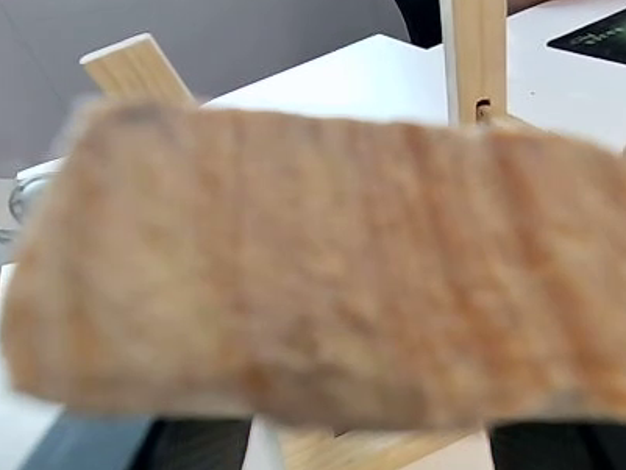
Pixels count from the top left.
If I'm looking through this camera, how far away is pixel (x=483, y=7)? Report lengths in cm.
About 18.9 cm.
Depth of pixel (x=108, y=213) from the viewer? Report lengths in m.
About 0.063 m.
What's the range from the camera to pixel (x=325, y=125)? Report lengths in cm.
About 6.9 cm.
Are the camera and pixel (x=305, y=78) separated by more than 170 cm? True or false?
False.
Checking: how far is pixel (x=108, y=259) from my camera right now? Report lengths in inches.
About 2.4 in.
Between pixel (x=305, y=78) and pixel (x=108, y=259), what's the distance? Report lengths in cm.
About 83.7 cm.
